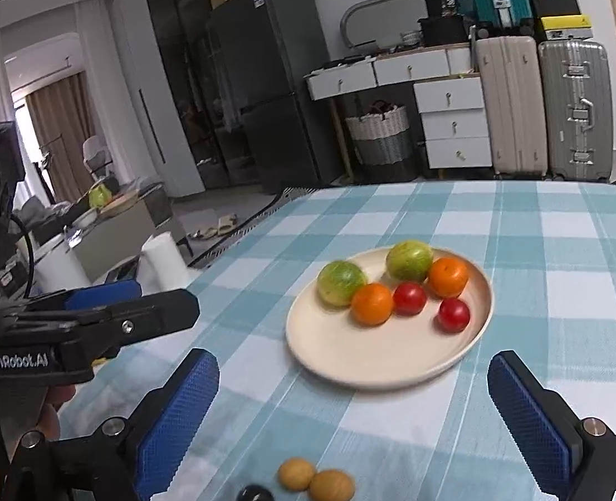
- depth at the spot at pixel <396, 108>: 68 inches
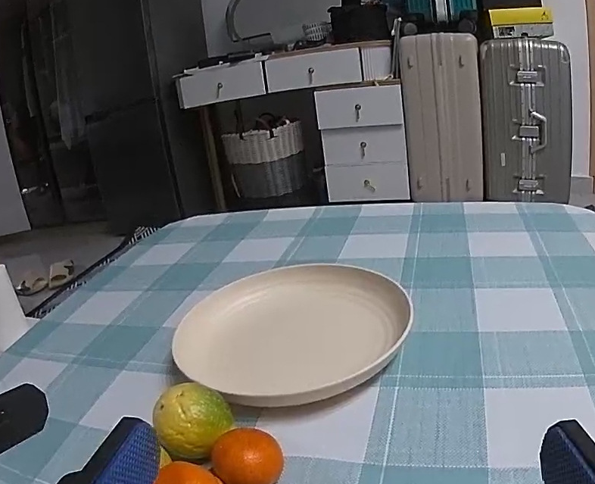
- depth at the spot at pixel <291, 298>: 17 inches
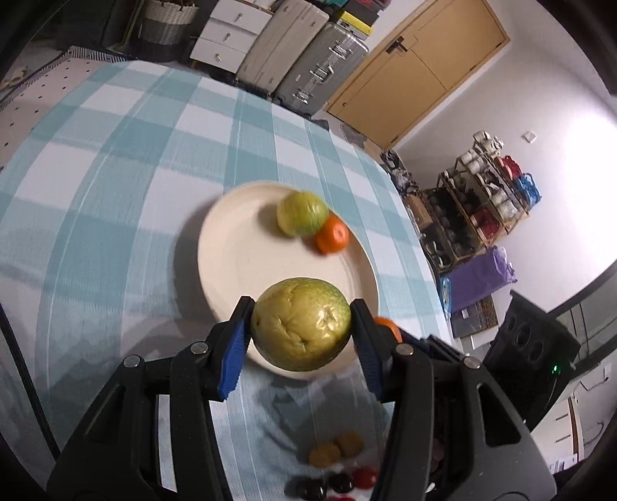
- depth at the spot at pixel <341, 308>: 4 inches
